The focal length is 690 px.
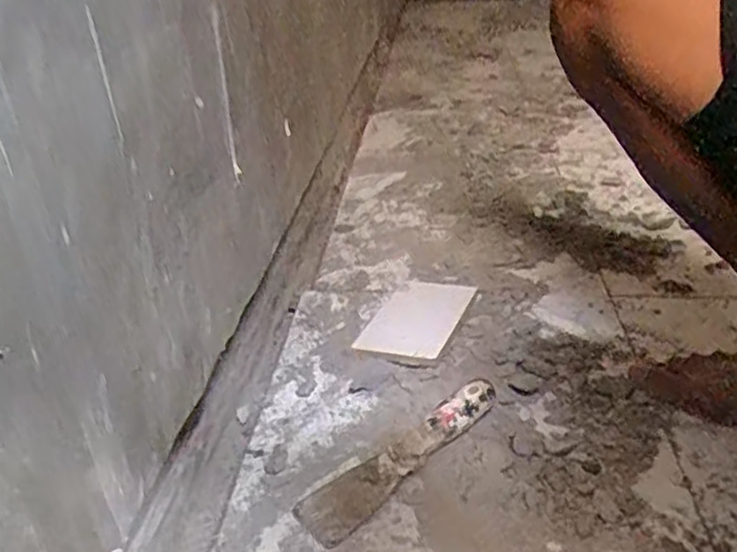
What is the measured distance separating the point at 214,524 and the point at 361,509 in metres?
0.105

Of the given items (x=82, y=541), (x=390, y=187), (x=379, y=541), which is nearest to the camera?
(x=82, y=541)

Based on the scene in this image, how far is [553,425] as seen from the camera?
0.563 m

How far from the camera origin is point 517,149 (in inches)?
45.34

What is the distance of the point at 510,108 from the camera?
4.538 feet

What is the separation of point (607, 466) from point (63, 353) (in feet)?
1.308

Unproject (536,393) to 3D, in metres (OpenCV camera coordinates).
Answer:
(0.147, 0.103, 0.601)

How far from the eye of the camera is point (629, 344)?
668 mm

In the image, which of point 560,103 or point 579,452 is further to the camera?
point 560,103

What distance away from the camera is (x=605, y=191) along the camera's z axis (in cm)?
99.4

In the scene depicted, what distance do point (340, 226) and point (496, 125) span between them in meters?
0.501

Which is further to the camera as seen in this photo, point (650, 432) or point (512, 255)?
point (512, 255)

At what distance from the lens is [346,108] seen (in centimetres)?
128.0

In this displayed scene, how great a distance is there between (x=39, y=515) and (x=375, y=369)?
14.91 inches

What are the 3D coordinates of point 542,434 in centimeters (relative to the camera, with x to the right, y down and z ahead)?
(14.0, 12.8, 55.2)

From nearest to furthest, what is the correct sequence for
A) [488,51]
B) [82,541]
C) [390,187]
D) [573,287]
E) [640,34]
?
[82,541] → [640,34] → [573,287] → [390,187] → [488,51]

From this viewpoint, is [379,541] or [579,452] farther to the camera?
[579,452]

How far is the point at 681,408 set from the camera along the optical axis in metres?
0.576

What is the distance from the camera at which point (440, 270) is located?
797 millimetres

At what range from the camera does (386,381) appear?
61.7cm

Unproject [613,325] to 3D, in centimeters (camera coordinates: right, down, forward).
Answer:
(24.9, 5.0, 69.8)

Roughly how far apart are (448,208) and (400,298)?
0.871 feet

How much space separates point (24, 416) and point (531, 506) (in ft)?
1.137
